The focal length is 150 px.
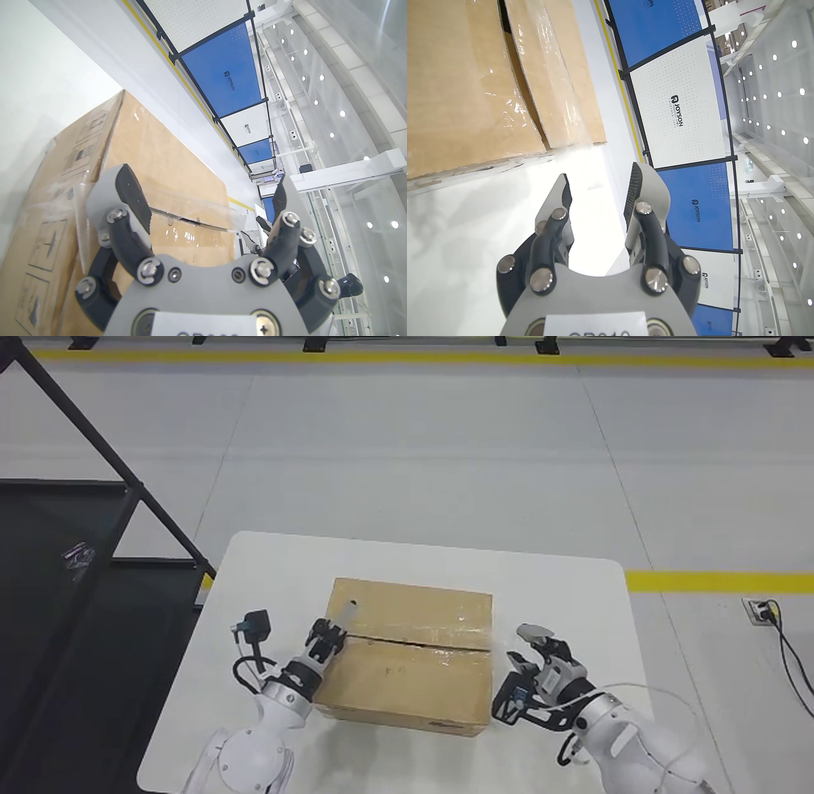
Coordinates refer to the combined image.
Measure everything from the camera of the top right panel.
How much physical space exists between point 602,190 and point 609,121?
134.4cm

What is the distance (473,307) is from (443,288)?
5.4cm

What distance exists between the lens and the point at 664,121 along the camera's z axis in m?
2.17

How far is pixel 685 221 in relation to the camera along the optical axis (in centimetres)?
245.4

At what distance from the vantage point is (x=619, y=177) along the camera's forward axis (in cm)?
172.3

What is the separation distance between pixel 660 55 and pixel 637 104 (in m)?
0.67

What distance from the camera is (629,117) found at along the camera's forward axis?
2.15 meters

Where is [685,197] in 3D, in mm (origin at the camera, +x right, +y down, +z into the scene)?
(1185, 442, 2344)

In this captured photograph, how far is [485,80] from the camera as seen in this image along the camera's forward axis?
0.11 meters

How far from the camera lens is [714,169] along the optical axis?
2034 millimetres

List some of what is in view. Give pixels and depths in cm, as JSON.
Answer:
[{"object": "box", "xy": [464, 79], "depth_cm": 10.3}]

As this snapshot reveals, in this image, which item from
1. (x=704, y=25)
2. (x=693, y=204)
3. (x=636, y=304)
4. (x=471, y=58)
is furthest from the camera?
(x=693, y=204)

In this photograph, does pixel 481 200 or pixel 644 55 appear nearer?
pixel 481 200

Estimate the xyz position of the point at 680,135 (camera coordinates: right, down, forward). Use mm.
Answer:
(1012, -452, 2116)

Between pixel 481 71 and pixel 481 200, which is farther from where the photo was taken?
pixel 481 200

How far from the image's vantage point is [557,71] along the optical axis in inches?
6.66

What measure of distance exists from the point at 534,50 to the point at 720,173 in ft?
8.02

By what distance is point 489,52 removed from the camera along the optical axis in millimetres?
118
